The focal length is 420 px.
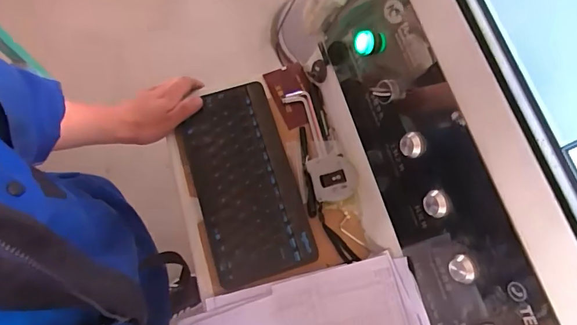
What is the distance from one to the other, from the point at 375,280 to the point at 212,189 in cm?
25.4

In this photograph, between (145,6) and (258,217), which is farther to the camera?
(145,6)

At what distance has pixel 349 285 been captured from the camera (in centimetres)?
55.9

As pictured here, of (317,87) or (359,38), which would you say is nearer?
(359,38)

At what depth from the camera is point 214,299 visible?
0.560 m

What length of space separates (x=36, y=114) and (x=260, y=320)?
370 millimetres

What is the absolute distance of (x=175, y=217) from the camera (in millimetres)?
1456

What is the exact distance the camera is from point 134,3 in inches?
78.36

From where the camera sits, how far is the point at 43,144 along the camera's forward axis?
0.498 meters

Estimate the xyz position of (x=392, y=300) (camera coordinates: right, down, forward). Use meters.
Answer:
(0.134, 0.177, 0.543)

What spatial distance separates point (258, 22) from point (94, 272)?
5.034 feet

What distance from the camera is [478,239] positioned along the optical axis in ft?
1.428

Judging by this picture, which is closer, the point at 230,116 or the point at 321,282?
the point at 321,282

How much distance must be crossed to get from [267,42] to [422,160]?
3.985ft

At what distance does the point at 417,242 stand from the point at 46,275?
51.5cm

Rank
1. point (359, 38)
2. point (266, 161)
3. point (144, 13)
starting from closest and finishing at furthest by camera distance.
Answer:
1. point (359, 38)
2. point (266, 161)
3. point (144, 13)

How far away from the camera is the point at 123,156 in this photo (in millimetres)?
1441

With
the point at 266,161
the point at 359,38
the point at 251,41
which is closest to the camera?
the point at 359,38

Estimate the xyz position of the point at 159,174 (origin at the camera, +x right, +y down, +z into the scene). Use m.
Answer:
(-0.442, 0.041, 1.456)

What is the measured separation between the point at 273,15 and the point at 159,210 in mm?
862

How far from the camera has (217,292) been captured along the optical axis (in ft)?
1.866

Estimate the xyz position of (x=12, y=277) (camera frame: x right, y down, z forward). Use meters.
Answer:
(-0.186, 0.077, 0.286)

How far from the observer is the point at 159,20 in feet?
6.260
